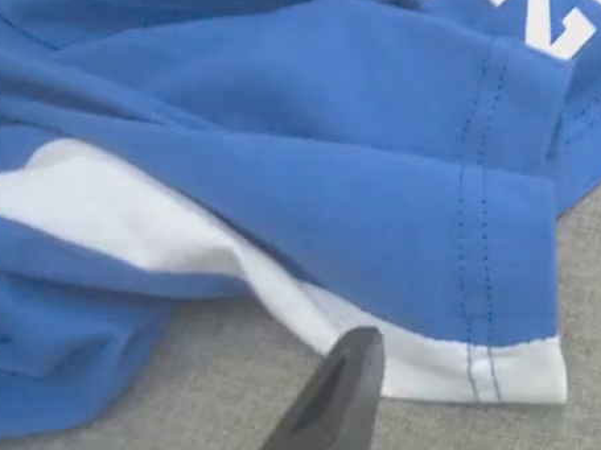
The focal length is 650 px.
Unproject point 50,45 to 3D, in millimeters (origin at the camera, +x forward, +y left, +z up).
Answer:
(216, 68, 50)

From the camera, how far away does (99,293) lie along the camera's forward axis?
159 millimetres

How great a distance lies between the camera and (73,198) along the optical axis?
154 millimetres

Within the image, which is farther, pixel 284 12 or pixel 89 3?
pixel 89 3

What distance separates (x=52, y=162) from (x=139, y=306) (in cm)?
3.7

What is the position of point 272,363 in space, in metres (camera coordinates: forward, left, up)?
(0.162, 0.006, -0.033)

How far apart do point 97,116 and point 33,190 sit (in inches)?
0.92

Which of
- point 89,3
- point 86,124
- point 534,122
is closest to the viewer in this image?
point 534,122

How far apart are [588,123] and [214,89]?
94 mm

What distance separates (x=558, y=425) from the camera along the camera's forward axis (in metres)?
0.130

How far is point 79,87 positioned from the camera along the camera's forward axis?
182mm

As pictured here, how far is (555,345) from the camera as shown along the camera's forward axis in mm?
120

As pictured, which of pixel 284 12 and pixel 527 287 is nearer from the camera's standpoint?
pixel 527 287

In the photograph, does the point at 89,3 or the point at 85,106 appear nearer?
the point at 85,106

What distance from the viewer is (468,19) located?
16.0 centimetres

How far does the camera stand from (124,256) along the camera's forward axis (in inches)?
5.93

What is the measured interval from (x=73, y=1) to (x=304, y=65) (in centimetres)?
8.1

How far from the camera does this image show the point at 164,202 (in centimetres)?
15.0

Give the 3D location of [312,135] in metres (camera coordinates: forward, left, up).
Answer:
(0.161, -0.003, 0.021)

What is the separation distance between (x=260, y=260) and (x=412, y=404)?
0.046 meters

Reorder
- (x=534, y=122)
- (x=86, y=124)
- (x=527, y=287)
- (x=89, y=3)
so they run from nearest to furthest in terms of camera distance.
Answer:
1. (x=527, y=287)
2. (x=534, y=122)
3. (x=86, y=124)
4. (x=89, y=3)

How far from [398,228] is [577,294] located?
5.1 cm

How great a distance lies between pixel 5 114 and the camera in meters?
0.190
